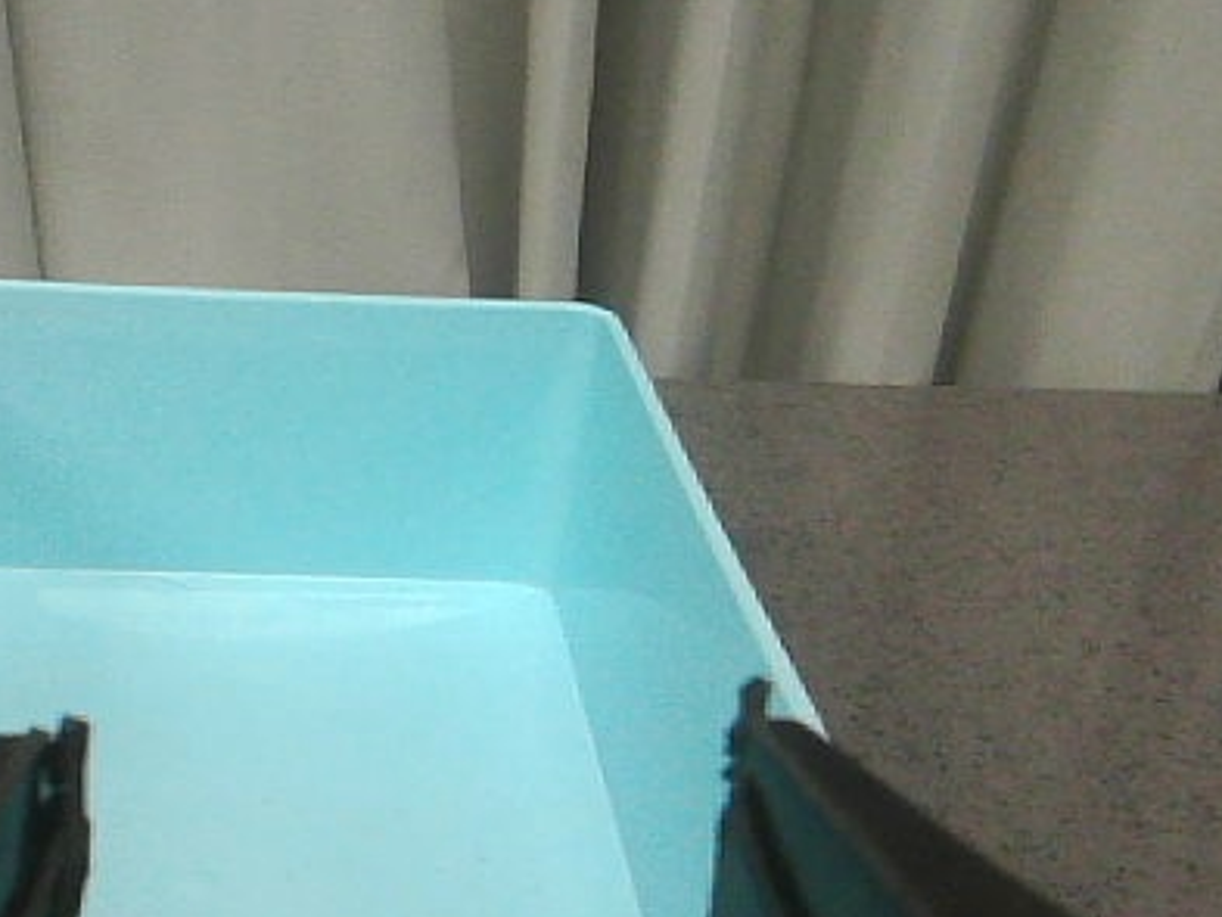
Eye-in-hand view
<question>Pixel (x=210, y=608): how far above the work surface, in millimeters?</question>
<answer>0 mm</answer>
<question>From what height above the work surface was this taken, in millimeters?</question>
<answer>273 mm</answer>
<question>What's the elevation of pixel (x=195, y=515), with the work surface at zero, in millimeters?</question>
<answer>25 mm</answer>
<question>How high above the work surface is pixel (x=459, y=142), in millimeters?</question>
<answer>97 mm</answer>
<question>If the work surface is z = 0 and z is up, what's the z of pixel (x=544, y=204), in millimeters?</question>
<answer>74 mm</answer>
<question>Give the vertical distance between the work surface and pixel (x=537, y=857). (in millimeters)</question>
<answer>0 mm</answer>
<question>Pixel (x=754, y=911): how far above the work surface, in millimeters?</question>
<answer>198 mm</answer>
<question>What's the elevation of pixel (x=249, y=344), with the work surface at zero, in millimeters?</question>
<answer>87 mm</answer>
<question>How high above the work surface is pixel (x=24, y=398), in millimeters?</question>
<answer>66 mm</answer>
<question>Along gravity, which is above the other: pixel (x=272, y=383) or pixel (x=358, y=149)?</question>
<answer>pixel (x=358, y=149)</answer>
